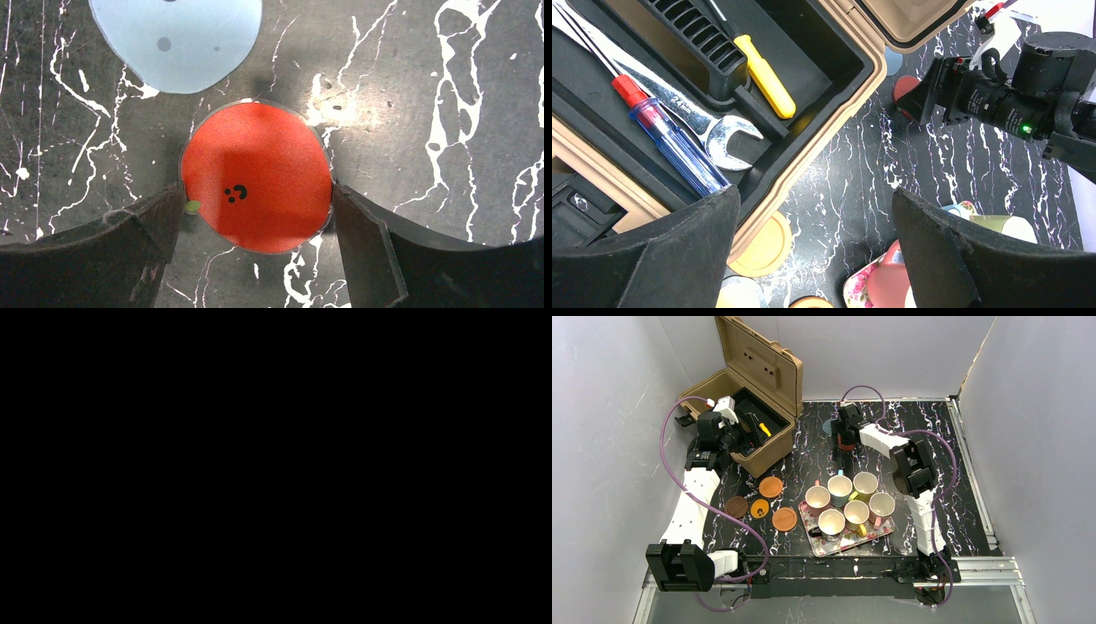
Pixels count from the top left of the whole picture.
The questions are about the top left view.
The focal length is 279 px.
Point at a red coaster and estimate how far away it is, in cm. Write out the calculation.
Location: (257, 176)
Edge pixels: (209, 114), (311, 238)
Span in the image = √((311 − 209)² + (238 − 114)²) = 161 px
Physical span ≈ 8.6 cm
Depth = focal length × physical span ÷ span in the image = 279 × 8.6 ÷ 161 = 14.9 cm
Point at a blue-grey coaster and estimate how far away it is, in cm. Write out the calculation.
Location: (175, 37)
Edge pixels: (110, 47), (252, 47)
Span in the image = 252 − 110 = 142 px
Physical span ≈ 7.2 cm
Depth = focal length × physical span ÷ span in the image = 279 × 7.2 ÷ 142 = 14.1 cm
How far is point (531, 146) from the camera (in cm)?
14.6
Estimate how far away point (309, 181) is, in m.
0.145
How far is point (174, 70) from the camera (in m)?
0.141
